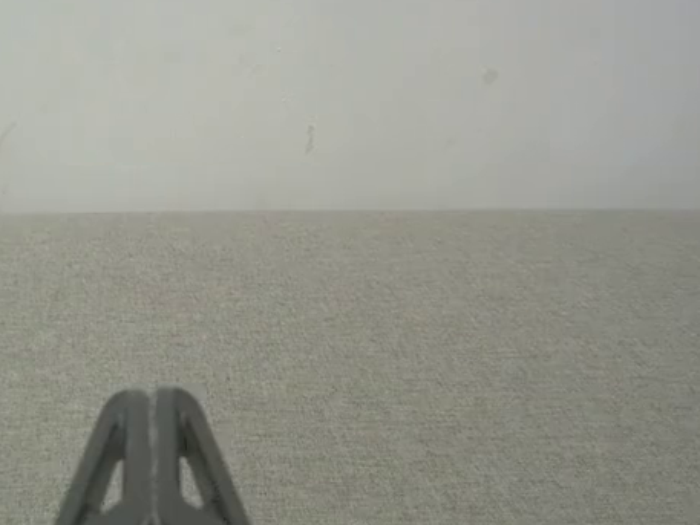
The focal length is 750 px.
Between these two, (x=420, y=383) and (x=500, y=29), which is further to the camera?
(x=500, y=29)

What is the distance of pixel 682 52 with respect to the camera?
61.8 centimetres

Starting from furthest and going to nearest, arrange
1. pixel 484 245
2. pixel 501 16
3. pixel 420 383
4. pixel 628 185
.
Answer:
pixel 628 185, pixel 501 16, pixel 484 245, pixel 420 383

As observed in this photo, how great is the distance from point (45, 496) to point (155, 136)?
388 mm

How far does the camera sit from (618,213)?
19.21 inches

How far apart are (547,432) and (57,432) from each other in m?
0.170

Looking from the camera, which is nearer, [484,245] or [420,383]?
[420,383]

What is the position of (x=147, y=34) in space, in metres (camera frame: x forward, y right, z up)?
(0.524, -0.140, 0.158)

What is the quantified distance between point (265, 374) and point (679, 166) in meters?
0.491

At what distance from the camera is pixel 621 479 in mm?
260

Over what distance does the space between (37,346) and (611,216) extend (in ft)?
1.123

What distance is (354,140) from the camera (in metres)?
0.596

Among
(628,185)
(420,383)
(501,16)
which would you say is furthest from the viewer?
(628,185)

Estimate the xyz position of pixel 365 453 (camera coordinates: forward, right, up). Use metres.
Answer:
(0.251, 0.005, -0.064)

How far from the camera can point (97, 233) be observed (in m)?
0.394

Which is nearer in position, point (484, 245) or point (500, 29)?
point (484, 245)

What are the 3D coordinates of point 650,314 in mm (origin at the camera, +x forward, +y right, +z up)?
(362, 129, -25)

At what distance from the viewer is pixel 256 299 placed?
0.336 metres

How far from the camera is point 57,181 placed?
558mm

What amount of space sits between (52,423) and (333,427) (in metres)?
0.097

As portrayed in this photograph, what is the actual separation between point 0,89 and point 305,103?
0.726 feet

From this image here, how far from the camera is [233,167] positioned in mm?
585

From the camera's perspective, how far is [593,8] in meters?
0.587
